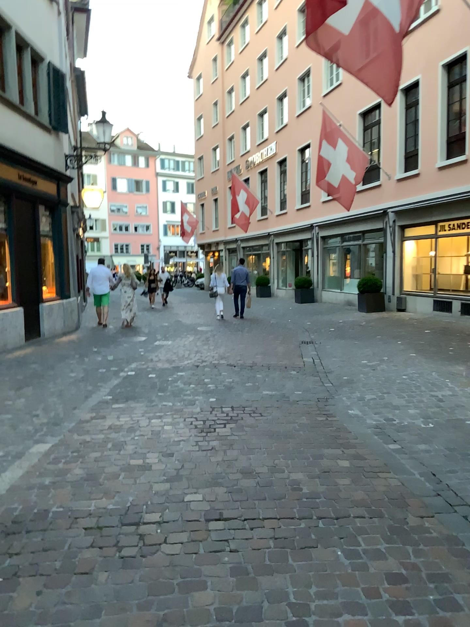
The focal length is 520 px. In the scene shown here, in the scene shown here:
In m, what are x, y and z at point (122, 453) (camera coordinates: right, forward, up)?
(-0.83, 3.91, -1.09)

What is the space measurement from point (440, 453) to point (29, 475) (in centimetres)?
293

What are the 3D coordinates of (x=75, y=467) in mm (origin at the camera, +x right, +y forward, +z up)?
(-1105, 3652, -1125)

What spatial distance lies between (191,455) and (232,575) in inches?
62.1

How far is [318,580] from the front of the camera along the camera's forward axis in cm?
226

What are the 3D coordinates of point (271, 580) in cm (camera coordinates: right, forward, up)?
(16, 226, -119)

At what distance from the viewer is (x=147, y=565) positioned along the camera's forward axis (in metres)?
2.40

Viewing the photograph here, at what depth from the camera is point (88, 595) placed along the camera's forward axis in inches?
87.0

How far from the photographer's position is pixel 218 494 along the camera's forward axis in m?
3.16

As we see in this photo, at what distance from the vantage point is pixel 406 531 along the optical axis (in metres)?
2.70

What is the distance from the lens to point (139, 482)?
338 cm

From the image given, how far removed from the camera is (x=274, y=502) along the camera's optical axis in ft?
9.99

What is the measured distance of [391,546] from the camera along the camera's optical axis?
8.37 ft

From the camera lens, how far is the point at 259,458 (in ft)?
12.4
